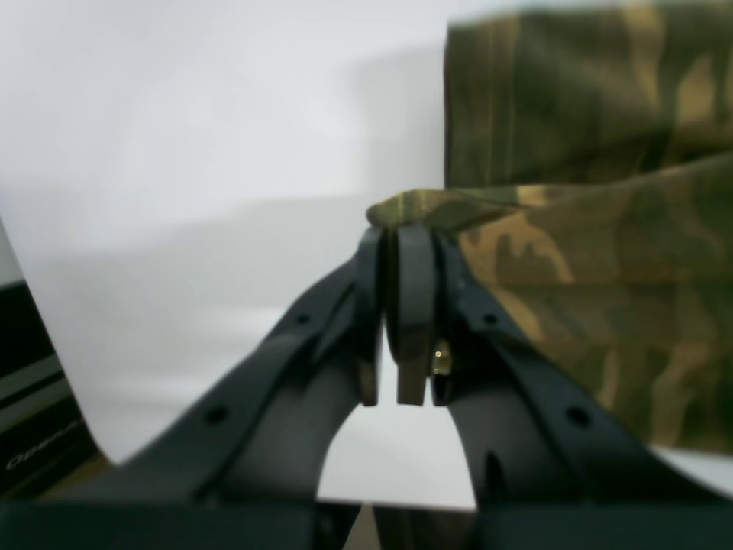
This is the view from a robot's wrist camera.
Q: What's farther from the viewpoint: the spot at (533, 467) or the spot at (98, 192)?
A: the spot at (98, 192)
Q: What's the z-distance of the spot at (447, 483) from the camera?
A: 21.1 cm
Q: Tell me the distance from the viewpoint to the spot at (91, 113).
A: 24.3 cm
